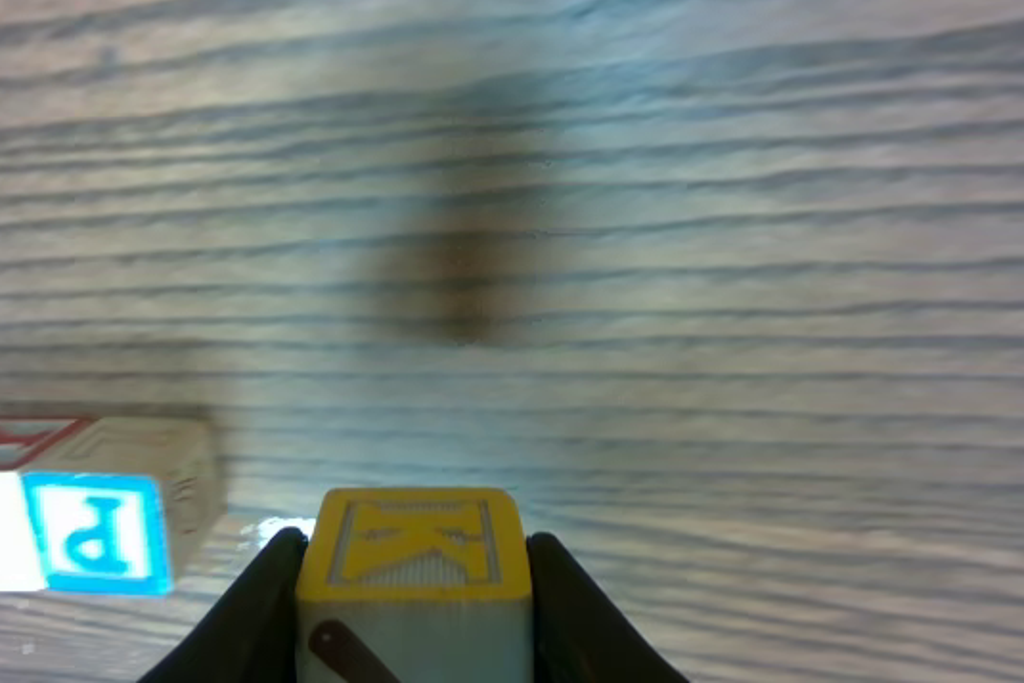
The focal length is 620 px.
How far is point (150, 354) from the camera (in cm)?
15.5
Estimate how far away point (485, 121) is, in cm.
13.4
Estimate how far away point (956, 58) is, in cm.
12.5
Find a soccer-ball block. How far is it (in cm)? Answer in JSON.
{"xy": [414, 580], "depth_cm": 7.9}
